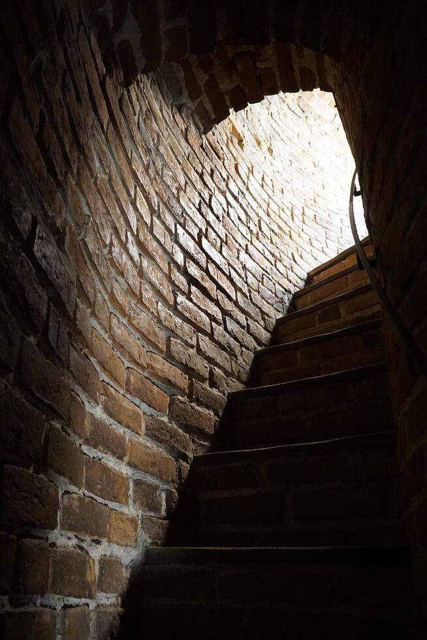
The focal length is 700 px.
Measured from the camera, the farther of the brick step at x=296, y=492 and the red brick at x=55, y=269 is the brick step.
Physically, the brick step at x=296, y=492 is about 0.69 m in length.
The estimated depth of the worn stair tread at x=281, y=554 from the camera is 1.97 m.
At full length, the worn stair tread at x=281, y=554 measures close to 0.75 m.
